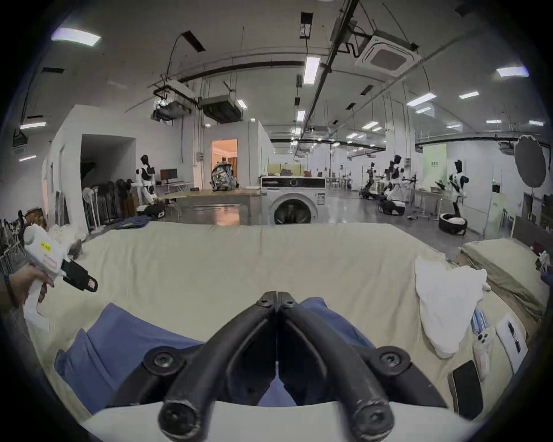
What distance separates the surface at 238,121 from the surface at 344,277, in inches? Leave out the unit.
271.6
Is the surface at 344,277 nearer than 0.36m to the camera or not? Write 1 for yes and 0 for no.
0
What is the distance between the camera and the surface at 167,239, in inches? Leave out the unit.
28.3
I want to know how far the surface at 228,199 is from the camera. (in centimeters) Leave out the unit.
134.3
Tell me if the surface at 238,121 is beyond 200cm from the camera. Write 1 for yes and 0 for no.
1
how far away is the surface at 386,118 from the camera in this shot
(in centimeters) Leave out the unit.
484.9
